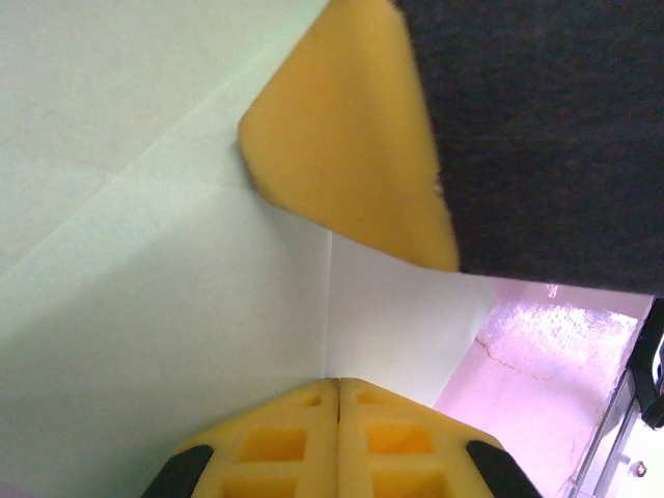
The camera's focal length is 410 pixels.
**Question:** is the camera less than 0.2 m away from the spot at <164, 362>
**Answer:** yes

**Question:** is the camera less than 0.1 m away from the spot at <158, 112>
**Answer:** yes

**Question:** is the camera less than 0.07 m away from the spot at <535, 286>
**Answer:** no

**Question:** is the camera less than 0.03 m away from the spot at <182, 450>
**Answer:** no

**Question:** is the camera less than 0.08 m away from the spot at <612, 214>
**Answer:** yes

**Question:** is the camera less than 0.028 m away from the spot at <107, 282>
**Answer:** no

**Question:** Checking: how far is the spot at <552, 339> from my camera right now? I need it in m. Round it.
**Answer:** 0.17 m

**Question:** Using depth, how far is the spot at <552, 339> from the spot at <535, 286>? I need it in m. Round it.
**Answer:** 0.03 m

